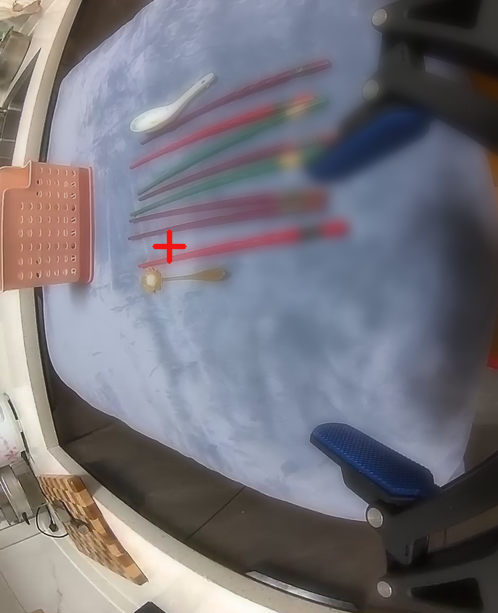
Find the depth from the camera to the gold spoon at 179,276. ~31.0 cm.
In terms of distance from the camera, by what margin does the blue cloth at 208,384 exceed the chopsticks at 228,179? ~4.2 cm.
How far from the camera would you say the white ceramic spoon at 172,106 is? ~27.7 cm.
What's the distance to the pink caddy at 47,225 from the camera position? ~33.4 cm.
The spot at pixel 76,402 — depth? ~65.3 cm.
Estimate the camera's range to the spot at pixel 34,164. ~30.5 cm.
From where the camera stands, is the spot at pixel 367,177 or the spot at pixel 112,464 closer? The spot at pixel 367,177.
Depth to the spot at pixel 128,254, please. ~35.3 cm.
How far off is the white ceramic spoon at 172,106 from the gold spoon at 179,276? ~19.8 cm.
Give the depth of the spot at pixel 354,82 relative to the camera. ~18.8 cm.
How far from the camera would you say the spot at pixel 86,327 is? ~43.8 cm.
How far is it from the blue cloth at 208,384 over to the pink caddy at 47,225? ~30.4 cm.
